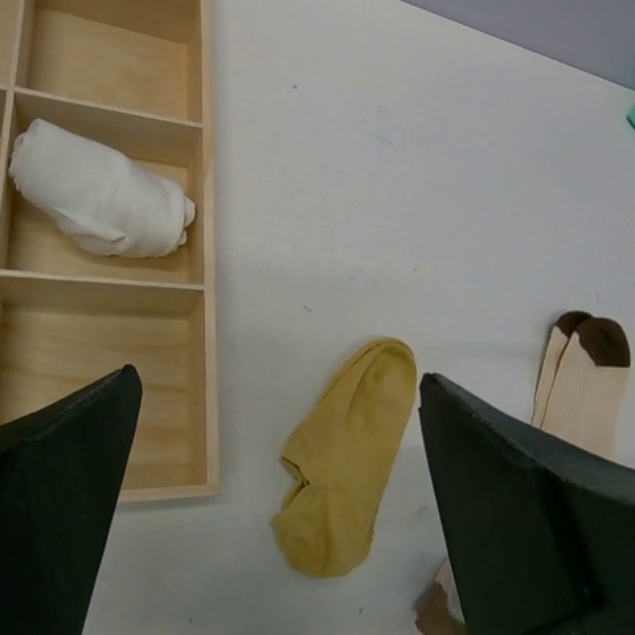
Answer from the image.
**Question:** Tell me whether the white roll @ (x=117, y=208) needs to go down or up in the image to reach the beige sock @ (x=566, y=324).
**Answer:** Down.

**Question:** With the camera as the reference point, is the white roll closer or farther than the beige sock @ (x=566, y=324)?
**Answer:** Closer.

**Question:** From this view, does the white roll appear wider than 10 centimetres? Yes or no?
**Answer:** No.

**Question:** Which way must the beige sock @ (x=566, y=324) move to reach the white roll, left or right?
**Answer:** Left.

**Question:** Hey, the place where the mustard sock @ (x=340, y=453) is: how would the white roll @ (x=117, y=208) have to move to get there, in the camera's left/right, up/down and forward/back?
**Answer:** 12.9 centimetres right, 14.9 centimetres down, 4.8 centimetres forward.

